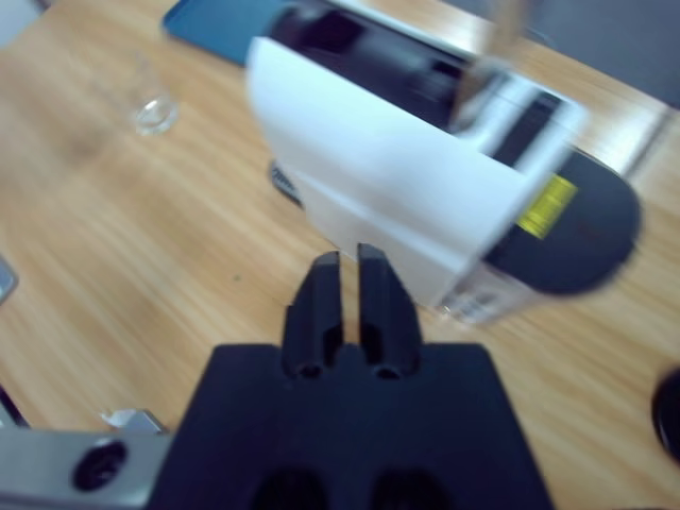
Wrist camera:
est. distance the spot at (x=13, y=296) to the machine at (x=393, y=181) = 51.8 cm
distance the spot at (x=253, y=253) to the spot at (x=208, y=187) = 11.9 cm
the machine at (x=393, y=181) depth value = 19.1 cm
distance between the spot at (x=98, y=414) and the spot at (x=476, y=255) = 42.2 cm
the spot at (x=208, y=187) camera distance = 42.2 cm
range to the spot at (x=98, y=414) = 34.4 cm
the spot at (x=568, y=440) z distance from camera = 29.9 cm
